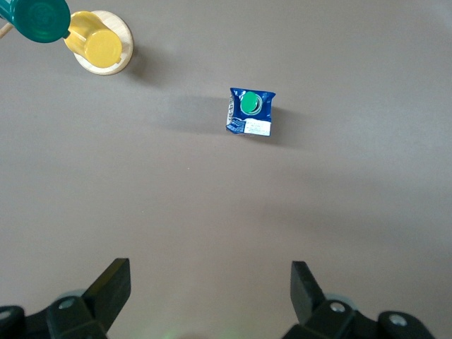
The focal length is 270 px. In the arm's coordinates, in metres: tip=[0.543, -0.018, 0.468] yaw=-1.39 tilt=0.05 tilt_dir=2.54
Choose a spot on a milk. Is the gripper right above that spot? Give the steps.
Milk: at (251, 113)
Going straight down, the gripper lands at: (231, 174)
Offset right in the picture ≈ 0.038 m
Offset up in the picture ≈ 0.119 m
Picture right, in the arm's axes = (cos(yaw), sin(yaw)) = (cos(-1.39), sin(-1.39)) = (0.180, -0.984)
Picture up, in the arm's axes = (-sin(yaw), cos(yaw)) = (0.984, 0.180)
Move = offset right × picture right + offset up × picture up = 0.038 × (0.180, -0.984) + 0.119 × (0.984, 0.180) = (0.124, -0.016) m
New position = tip + move = (0.543, -0.018) + (0.124, -0.016) = (0.667, -0.034) m
Length of the move = √(0.124² + (-0.016)²) = 0.125 m
Lined up (within 0.02 m)? 0.125 ≥ 0.02, so no
